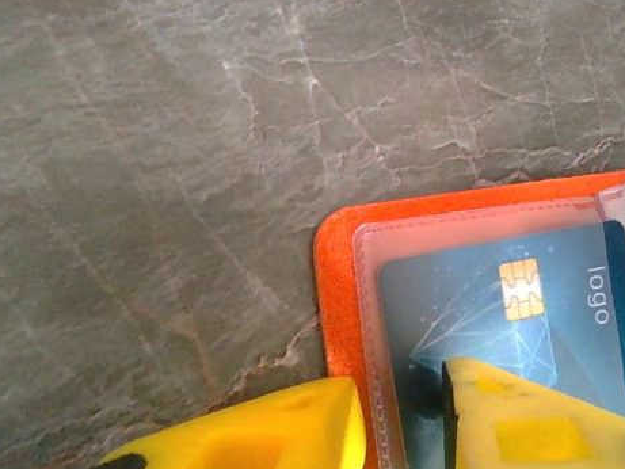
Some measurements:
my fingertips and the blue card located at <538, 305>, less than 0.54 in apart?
no

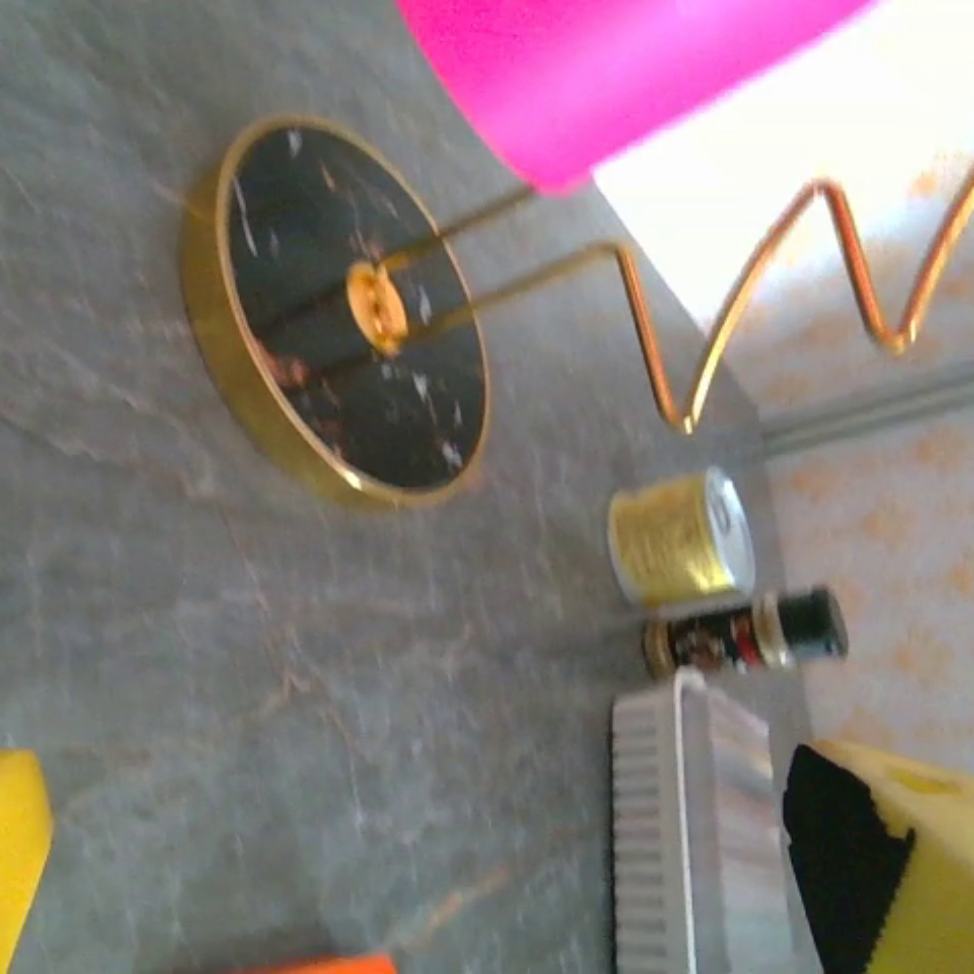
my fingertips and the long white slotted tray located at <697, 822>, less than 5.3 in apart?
no

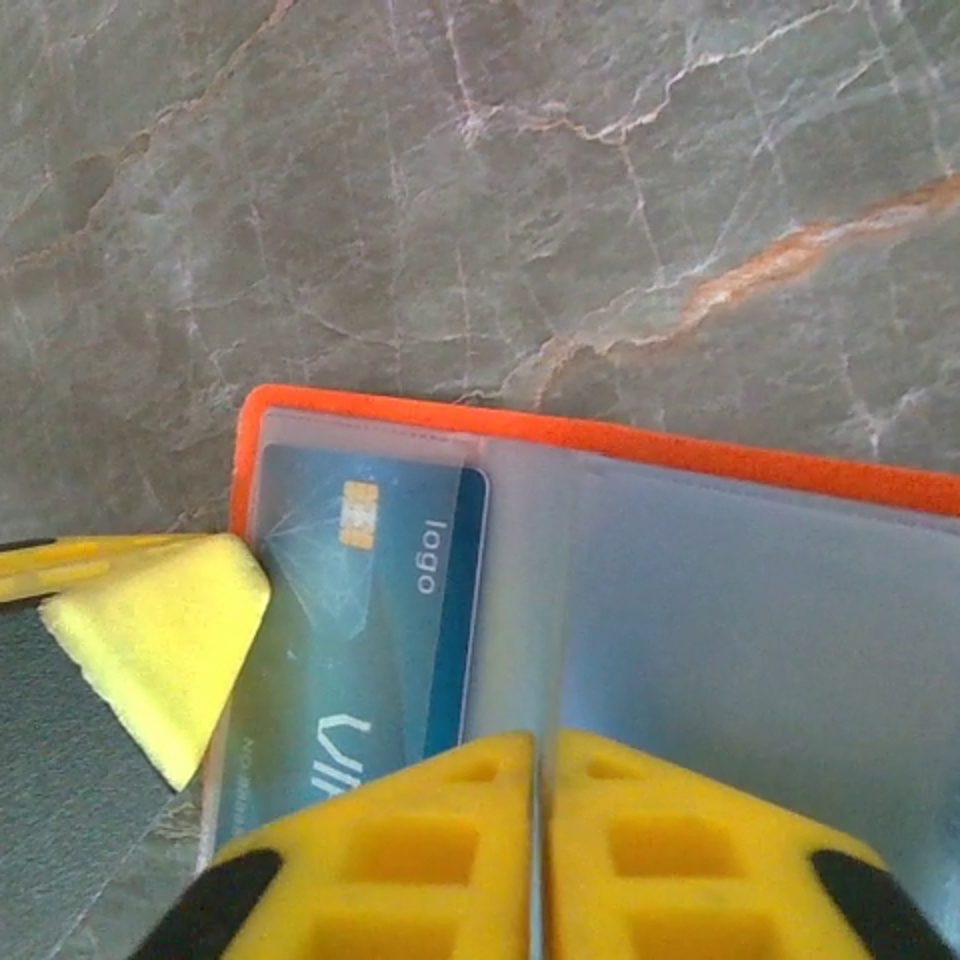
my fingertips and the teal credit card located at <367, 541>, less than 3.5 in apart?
yes

